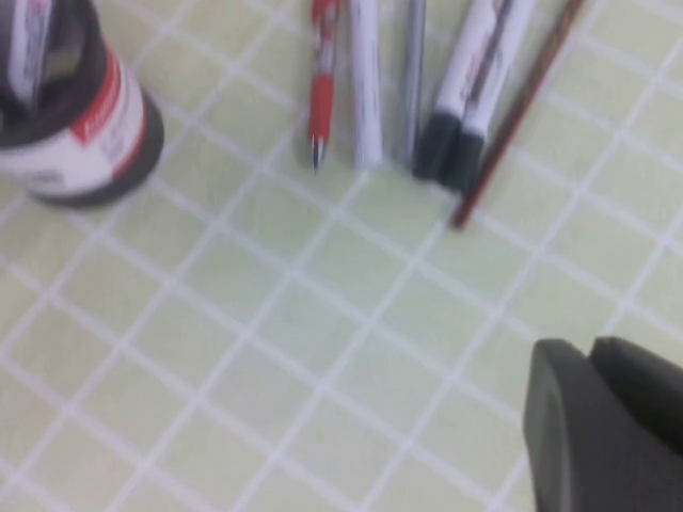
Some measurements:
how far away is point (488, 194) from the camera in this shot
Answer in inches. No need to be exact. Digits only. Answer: 13
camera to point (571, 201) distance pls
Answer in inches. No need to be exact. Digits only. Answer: 13
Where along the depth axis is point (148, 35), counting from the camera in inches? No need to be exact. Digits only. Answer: 15
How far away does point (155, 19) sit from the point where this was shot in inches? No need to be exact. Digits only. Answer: 15
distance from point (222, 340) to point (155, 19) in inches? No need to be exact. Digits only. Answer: 8
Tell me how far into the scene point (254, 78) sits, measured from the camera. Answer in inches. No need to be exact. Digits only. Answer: 14
